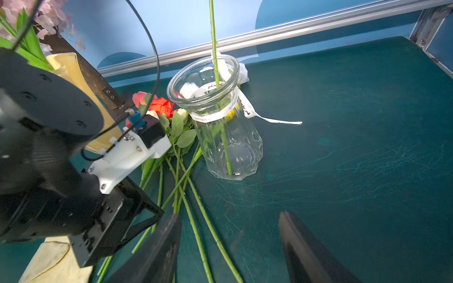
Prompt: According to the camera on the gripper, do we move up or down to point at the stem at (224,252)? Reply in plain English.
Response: Move down in the image.

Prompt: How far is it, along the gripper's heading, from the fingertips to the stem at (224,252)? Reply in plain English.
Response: Roughly 2.9 inches.

